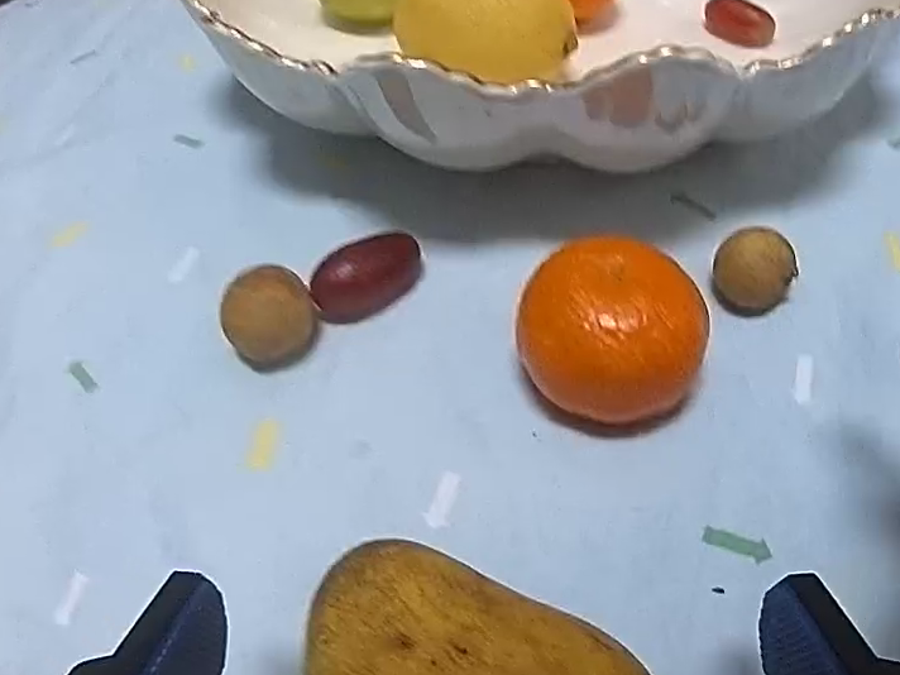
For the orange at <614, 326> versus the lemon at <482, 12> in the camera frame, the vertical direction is down.
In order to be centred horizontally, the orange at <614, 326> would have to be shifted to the left.
